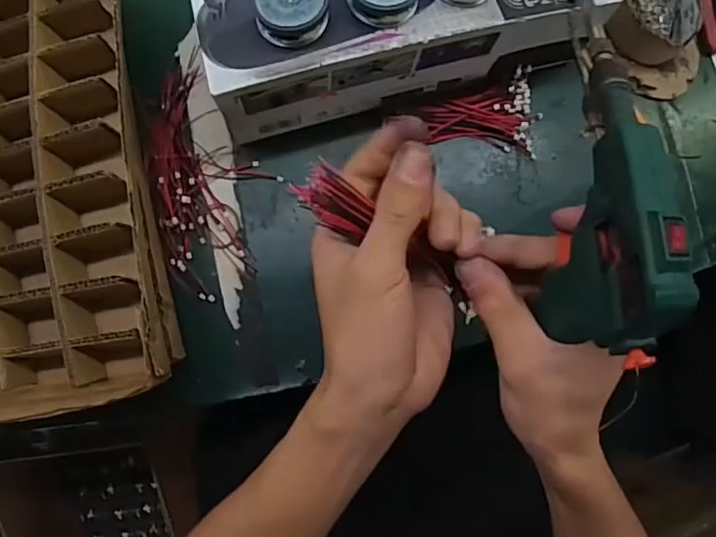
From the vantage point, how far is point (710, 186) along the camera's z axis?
45.2 centimetres

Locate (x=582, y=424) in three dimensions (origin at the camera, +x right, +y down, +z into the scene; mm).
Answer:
(121, 86, 295)

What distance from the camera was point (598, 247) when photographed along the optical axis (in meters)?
0.249

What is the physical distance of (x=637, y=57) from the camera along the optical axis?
0.447 meters

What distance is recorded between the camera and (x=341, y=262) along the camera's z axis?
0.287 m

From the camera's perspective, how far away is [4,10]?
354 mm

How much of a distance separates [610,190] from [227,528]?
0.281 m

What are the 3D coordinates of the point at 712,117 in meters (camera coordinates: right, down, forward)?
(0.326, -0.128, 0.454)

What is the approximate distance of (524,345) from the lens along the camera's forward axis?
0.286 metres

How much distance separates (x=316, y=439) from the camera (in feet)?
0.967

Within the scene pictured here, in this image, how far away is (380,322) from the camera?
0.275m

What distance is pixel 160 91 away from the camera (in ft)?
1.426

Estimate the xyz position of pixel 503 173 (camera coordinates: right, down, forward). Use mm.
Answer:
(114, -73, 448)
